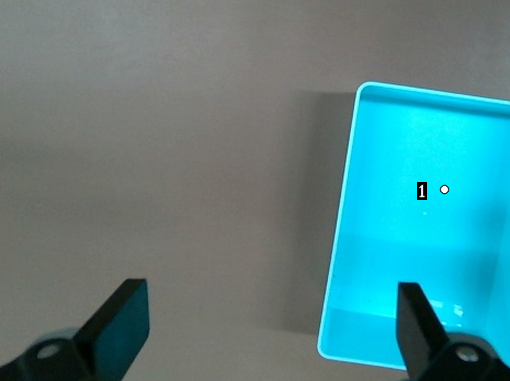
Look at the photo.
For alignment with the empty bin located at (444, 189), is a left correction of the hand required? No
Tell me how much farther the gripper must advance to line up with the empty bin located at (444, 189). It's 38.0 cm.
